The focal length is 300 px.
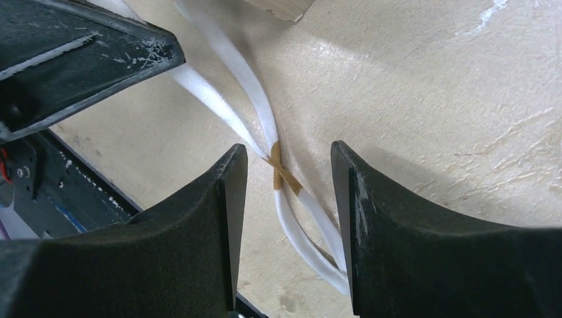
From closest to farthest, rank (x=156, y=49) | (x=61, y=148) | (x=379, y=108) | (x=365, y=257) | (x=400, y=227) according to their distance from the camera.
(x=400, y=227), (x=365, y=257), (x=156, y=49), (x=379, y=108), (x=61, y=148)

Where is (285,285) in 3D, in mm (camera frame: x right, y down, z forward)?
(3, 91, 210)

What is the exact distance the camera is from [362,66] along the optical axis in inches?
6.55

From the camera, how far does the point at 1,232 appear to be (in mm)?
408

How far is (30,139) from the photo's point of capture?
1.077 ft

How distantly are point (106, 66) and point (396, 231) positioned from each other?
139mm

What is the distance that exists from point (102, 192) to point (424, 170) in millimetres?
288

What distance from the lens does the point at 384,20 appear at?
0.158 metres

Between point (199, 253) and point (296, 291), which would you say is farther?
point (296, 291)

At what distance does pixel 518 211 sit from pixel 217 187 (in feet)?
0.472

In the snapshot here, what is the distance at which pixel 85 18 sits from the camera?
12.4cm

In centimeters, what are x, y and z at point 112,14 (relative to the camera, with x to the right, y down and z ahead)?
(-7.6, -6.5, 13.3)

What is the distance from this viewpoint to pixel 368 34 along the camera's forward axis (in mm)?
163

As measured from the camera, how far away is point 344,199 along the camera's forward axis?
0.385 feet

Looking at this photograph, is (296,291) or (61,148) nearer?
(296,291)

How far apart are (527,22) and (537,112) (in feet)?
0.133

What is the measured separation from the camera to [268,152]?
19.5 cm

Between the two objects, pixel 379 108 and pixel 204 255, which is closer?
pixel 204 255

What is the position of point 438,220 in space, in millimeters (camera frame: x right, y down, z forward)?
(37, 14, 68)

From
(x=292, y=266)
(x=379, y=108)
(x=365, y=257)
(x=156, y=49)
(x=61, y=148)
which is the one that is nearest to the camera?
(x=365, y=257)

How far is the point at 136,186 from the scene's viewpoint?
0.272 meters

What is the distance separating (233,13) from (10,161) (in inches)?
13.31

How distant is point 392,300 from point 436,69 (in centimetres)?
12.3
